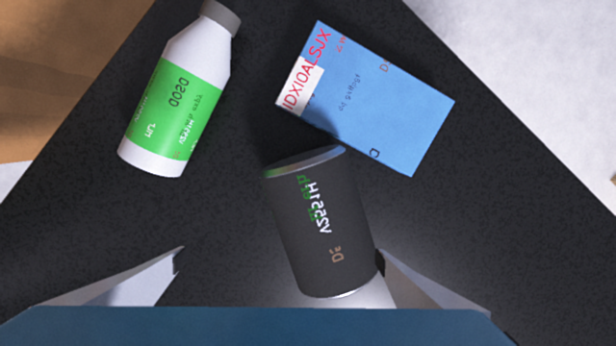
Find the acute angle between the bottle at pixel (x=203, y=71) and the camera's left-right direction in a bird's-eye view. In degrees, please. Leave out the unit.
61

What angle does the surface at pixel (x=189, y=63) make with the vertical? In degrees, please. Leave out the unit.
82

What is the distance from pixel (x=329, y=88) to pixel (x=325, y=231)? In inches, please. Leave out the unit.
4.5

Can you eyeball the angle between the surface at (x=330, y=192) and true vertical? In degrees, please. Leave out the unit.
70

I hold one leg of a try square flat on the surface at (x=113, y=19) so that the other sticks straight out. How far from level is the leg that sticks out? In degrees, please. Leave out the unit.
0

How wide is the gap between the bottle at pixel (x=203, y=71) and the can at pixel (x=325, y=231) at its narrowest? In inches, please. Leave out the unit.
2.4

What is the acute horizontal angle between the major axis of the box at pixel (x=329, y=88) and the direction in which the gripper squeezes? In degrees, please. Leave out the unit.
27

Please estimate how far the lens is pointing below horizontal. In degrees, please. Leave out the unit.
81

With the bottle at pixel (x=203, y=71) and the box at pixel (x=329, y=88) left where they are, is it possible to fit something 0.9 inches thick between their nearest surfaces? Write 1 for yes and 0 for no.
1

